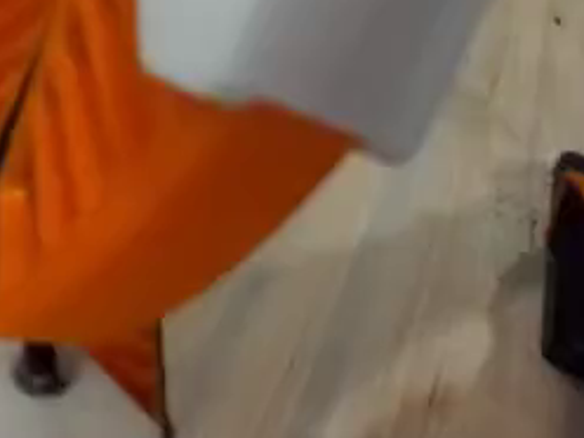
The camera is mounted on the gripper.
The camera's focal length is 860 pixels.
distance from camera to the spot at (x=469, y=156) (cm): 57
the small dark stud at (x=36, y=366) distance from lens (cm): 11
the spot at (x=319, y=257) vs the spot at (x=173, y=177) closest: spot at (x=173, y=177)
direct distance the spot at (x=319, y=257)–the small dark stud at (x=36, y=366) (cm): 34
